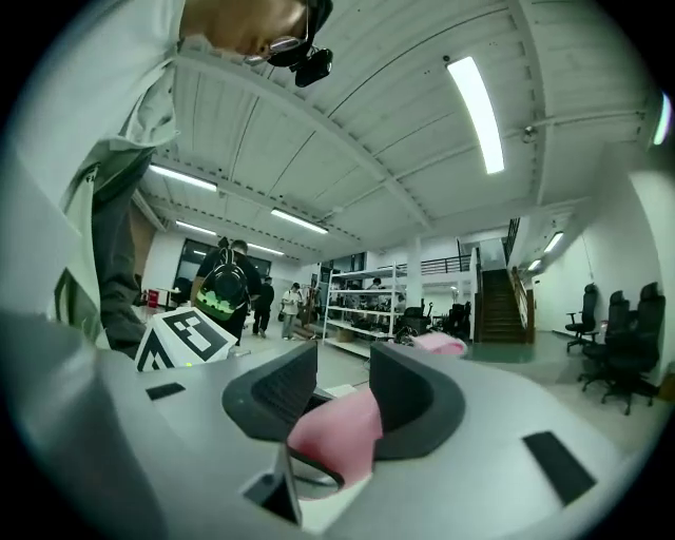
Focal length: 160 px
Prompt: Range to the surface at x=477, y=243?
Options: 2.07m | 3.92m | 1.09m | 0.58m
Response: 3.92m

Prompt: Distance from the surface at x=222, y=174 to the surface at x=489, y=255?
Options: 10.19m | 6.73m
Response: 6.73m

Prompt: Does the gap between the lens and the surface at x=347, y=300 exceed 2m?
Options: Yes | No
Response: Yes

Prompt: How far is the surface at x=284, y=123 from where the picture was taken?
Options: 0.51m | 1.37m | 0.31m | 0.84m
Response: 1.37m

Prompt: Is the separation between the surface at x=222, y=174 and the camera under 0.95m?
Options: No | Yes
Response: No

